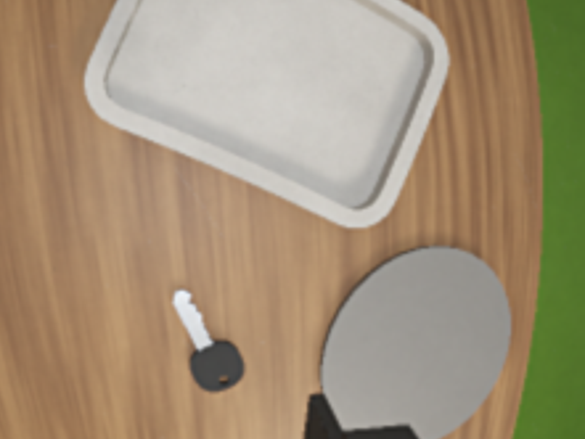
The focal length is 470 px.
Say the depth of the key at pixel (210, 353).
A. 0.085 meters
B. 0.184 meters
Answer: B
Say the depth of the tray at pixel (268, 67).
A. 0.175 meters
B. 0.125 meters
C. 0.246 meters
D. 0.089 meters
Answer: A
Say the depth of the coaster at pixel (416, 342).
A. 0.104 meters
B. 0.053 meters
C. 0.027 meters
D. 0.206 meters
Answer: D
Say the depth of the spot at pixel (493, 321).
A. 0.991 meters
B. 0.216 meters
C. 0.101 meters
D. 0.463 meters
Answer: B
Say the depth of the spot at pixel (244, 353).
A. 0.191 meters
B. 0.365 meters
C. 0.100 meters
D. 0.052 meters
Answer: A
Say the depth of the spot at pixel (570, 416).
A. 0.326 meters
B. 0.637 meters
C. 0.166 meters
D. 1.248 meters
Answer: D
